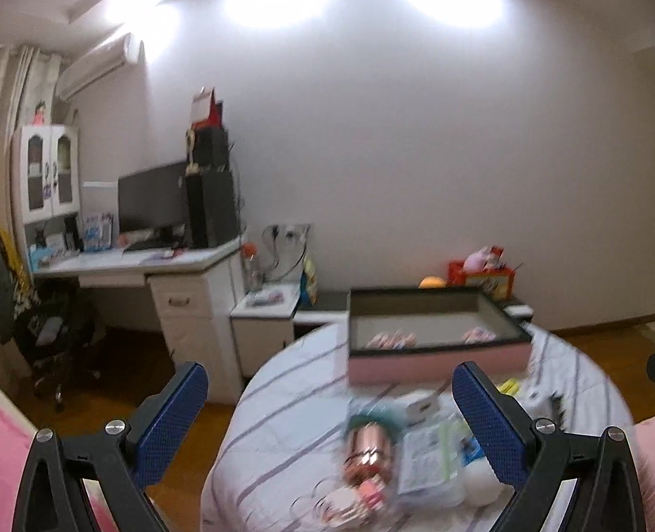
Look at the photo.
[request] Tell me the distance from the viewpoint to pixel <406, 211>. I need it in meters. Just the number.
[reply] 1.48
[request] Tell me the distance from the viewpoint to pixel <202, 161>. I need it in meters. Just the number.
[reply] 1.22
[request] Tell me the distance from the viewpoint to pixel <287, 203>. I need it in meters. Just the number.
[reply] 1.52
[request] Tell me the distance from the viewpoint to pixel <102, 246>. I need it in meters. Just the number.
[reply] 1.62
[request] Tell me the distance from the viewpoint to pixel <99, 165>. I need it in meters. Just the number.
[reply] 1.56
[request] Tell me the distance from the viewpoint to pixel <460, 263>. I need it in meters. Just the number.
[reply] 1.50
